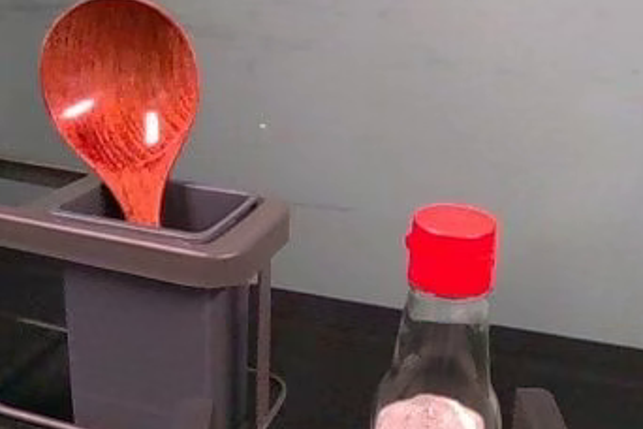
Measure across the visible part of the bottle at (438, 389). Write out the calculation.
True size ≈ 4.1 cm
Edge pixels: (379, 383), (497, 395)
Size in the image = √((497 - 379)² + (395 - 383)²) = 119 px
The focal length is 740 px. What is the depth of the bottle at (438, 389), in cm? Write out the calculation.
Depth = focal length · true size / size in the image = 740 · 4.1 / 119 = 25.5 cm
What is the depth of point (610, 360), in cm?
47.9
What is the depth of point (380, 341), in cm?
49.5
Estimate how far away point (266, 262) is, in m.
0.257
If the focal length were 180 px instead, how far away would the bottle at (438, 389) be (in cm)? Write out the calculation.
Depth = focal length · true size / size in the image = 180 · 4.1 / 119 = 6.2 cm
